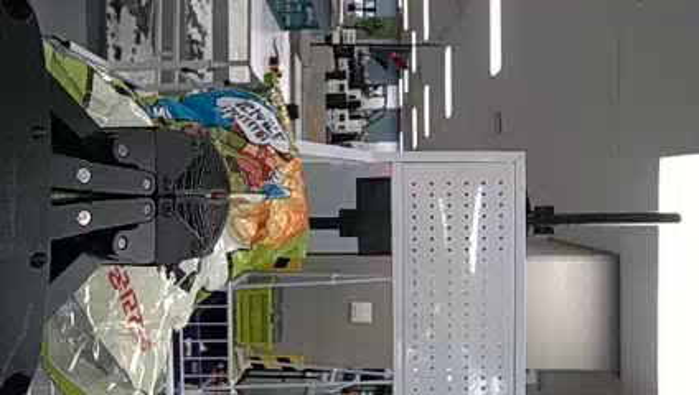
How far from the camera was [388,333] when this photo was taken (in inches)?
86.27

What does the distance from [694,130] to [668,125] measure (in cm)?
15.1

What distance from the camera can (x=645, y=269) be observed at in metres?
1.939

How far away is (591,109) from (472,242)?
2.548 meters

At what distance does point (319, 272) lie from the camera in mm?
2237

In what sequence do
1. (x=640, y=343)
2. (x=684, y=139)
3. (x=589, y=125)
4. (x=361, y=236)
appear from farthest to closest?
1. (x=589, y=125)
2. (x=640, y=343)
3. (x=684, y=139)
4. (x=361, y=236)

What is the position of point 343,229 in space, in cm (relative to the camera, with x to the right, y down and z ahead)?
(-2.4, 13.4, 143.2)

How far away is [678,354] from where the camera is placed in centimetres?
164.3

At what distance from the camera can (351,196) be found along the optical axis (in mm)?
2252

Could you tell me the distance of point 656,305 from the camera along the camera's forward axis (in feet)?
6.100

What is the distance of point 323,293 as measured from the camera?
2.221 m

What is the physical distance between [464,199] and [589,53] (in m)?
2.707

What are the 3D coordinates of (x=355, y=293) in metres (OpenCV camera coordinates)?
(0.035, 0.606, 2.210)

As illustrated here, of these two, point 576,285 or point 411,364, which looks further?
point 576,285

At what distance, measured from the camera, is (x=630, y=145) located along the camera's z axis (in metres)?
2.094

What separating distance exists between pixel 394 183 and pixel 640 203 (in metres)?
2.170

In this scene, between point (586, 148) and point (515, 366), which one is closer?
point (515, 366)

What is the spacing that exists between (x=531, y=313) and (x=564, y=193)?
1.080 metres

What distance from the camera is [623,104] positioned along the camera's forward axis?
2.154m

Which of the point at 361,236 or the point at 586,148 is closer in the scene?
the point at 361,236

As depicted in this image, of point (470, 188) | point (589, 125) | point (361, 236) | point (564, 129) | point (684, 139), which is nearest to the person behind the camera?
point (470, 188)

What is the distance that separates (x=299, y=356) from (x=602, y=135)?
243.0 cm

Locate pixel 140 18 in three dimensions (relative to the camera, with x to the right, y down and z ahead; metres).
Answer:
(-1.151, -0.980, 1.950)
